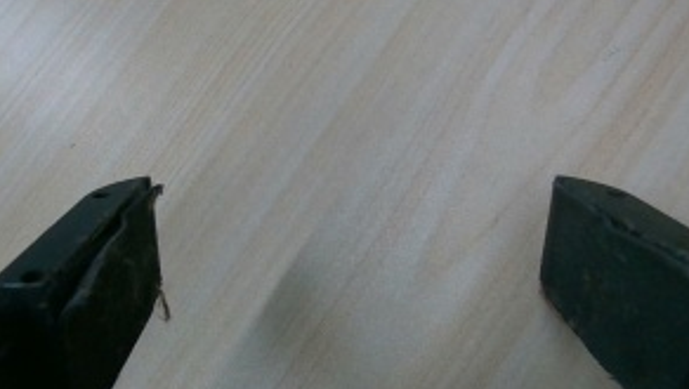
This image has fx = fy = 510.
[request] the spot at pixel (319, 3) or the spot at pixel (402, 347) nearer to camera
Tell me briefly.
[reply] It looks like the spot at pixel (402, 347) is nearer.
[request] the spot at pixel (366, 90) or the spot at pixel (560, 345) nearer to camera
Tell me briefly.
[reply] It looks like the spot at pixel (560, 345) is nearer.
[request] the spot at pixel (475, 64) or the spot at pixel (138, 272) nearer to camera
Tell me briefly.
[reply] It looks like the spot at pixel (138, 272) is nearer.
[request] Find the depth of the spot at pixel (376, 159). No need to be exact. Tell me briefly.
[reply] Depth: 13 centimetres.
[request] How far is the spot at pixel (366, 90) to the spot at pixel (319, 3)? No need to be exact. Tell me briefly.
[reply] Looks like 4 centimetres.
[request] Between the spot at pixel (475, 64) and the spot at pixel (560, 345), what's the distance? No need to be exact. Tell me briefly.
[reply] roughly 7 centimetres
